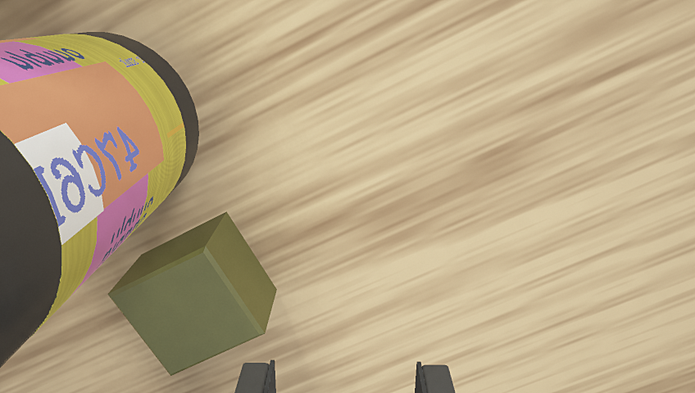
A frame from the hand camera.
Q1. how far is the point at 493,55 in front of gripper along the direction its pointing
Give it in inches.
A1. 2.6 in forward.

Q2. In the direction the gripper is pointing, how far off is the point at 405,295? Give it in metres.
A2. 0.067 m forward.

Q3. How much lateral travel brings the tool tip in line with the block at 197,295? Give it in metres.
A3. 0.047 m left, more or less.

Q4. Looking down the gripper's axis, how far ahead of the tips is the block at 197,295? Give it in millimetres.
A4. 37 mm forward.

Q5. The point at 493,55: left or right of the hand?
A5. From what I can see, right.

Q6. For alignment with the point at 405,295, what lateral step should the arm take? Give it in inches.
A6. Probably 0.9 in right.

